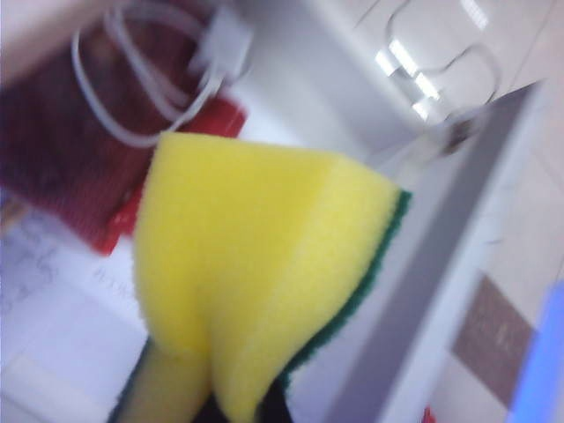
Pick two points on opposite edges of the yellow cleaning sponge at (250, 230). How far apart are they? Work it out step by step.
Physical size ~ 5.4 cm
Edge pixels: (188, 356), (291, 149)
Size in pixels = sqrt((291 - 188)**2 + (356 - 149)**2) = 231 px
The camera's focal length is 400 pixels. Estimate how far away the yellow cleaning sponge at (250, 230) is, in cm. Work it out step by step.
Depth = focal length * physical size / size in pixels = 400 * 5.4 / 231 = 9.4 cm
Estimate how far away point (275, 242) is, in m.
0.087
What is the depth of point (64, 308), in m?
0.246
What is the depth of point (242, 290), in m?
0.088
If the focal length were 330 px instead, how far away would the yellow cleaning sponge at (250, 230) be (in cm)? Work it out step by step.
Depth = focal length * physical size / size in pixels = 330 * 5.4 / 231 = 7.7 cm
